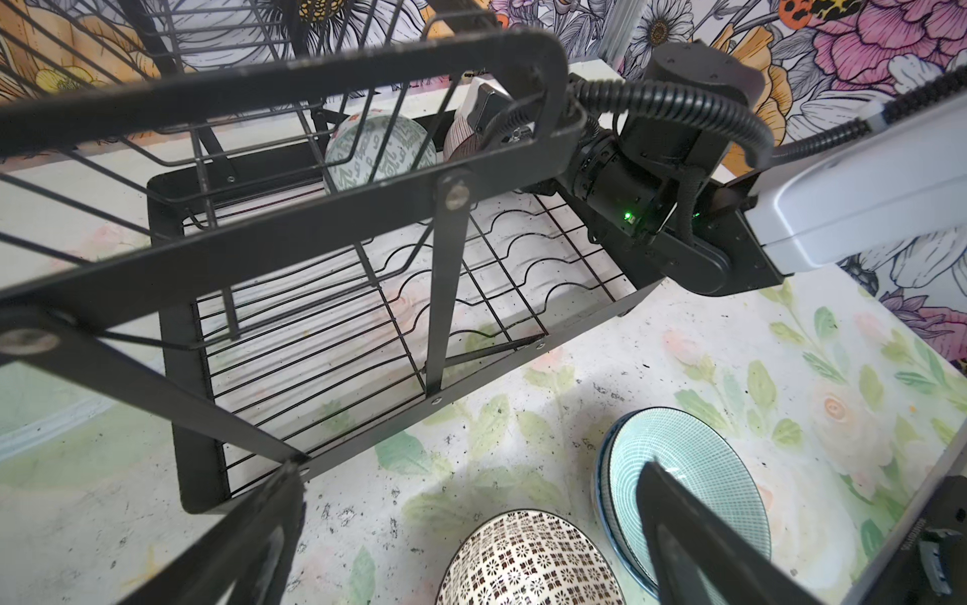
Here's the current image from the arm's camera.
The horizontal direction the dish rack located at (340, 307) must move in the image to reach the teal bowl located at (660, 433) is right.
The way the dish rack located at (340, 307) must go, vertically in the frame, to land at the teal bowl located at (660, 433) is down.
